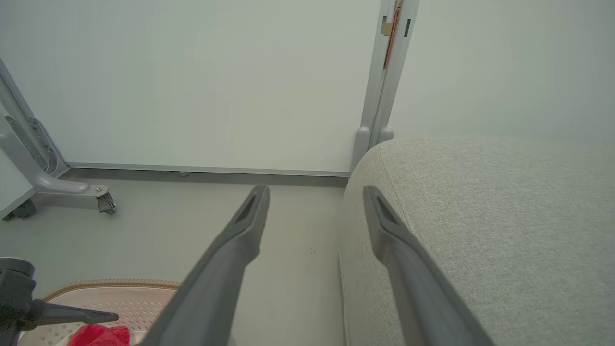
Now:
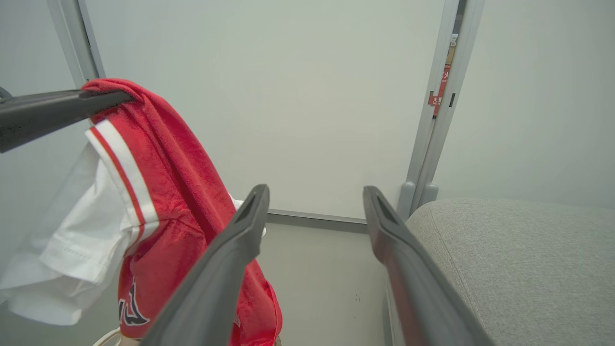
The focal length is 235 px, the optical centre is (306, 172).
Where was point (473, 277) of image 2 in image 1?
[420, 218]
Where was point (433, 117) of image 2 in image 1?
[387, 49]
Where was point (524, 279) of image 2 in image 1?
[477, 216]
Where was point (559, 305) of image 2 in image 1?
[516, 242]
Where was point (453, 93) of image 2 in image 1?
[409, 19]
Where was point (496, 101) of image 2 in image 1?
[454, 28]
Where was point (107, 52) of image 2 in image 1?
out of view
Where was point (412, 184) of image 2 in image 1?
[367, 130]
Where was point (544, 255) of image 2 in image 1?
[499, 188]
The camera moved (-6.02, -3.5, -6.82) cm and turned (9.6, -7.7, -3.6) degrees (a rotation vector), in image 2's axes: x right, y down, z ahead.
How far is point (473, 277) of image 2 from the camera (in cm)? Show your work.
Match in image 1: (420, 218)
Lens distortion: small
With the camera's turn undone = (420, 218) rotated by (-9.6, 7.7, 3.6) degrees = (465, 276)
Disparity in x = 465 - 473 = -8 px, too small to triangulate
Estimated depth ≈ 29.2 cm
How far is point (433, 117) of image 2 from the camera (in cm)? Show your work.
Match in image 1: (387, 49)
Lens distortion: small
With the camera's turn undone = (387, 49) rotated by (-9.6, 7.7, 3.6) degrees = (424, 96)
Disparity in y = 96 - 117 = -21 px
Pixels from centre = 96 - 172 = -76 px
Depth = (focal length × move down - pixels from centre × move ahead) / disparity = (235 × (-3.5) - (-76) × (-6.82)) / (-21) = (-822.5 - 518.32) / (-21) = -1340.82 / (-21) = 63.8 cm
